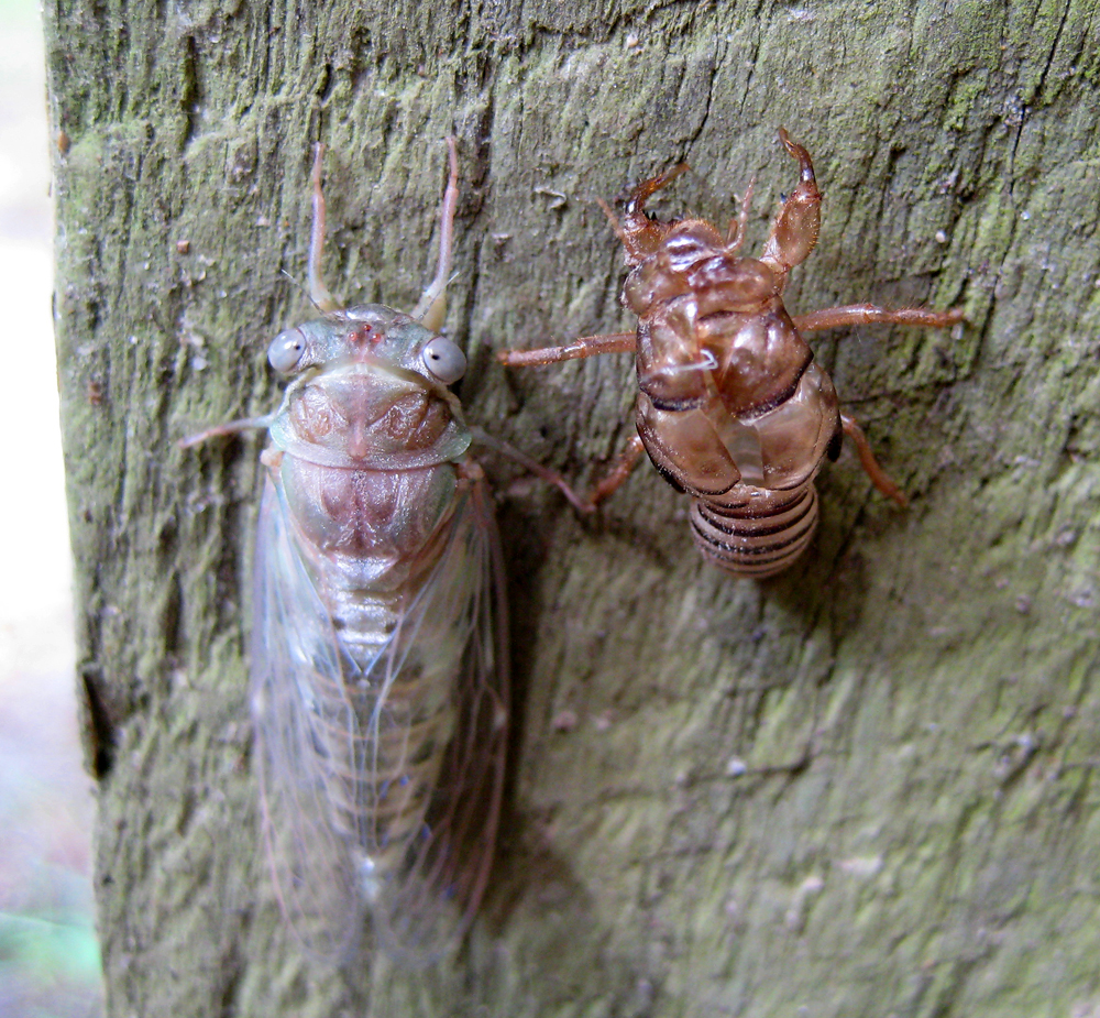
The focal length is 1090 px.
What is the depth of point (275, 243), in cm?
7.5
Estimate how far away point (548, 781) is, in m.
0.085
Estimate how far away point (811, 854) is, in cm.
8.3
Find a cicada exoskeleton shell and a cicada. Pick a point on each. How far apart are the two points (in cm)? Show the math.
Cicada exoskeleton shell: pixel (732, 376), depth ≈ 6.7 cm
Cicada: pixel (378, 627), depth ≈ 7.6 cm
Difference across the image ≈ 2.8 cm
Depth difference = 7.6 − 6.7 = 0.9 cm
Total distance = √(difference across the image² + depth difference²) = √(2.8² + 0.9²) = 2.9 cm
